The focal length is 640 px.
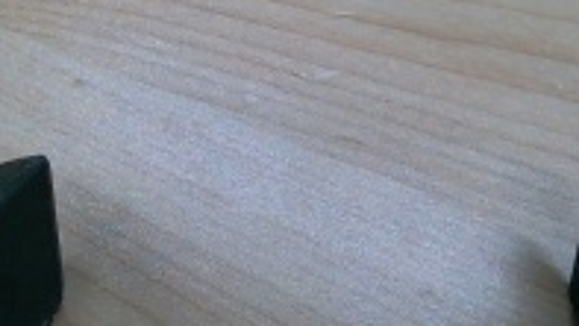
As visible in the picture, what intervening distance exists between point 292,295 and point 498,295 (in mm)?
33

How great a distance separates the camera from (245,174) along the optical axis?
0.363ft

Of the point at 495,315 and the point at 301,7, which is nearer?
the point at 495,315

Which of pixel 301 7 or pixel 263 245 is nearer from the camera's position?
pixel 263 245

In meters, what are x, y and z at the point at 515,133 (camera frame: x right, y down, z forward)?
(0.041, -0.005, 0.117)

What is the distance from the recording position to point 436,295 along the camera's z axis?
0.102 metres

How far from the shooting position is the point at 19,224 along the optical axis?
0.254ft

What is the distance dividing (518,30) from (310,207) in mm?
57

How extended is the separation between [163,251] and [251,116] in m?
0.030

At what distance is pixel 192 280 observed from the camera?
10.1 cm

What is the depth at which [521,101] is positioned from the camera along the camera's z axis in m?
0.120

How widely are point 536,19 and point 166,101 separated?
7.5 cm

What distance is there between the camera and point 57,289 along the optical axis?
9.7 cm

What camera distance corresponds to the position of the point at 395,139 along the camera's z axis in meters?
0.115

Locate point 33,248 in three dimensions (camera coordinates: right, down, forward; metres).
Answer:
(-0.033, 0.011, 0.081)

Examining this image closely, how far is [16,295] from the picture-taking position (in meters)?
0.076

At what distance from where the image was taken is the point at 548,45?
0.126 metres

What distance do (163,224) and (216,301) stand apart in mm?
16

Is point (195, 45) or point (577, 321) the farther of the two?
point (195, 45)

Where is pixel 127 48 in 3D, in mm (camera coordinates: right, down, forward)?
(-31, -22, 122)
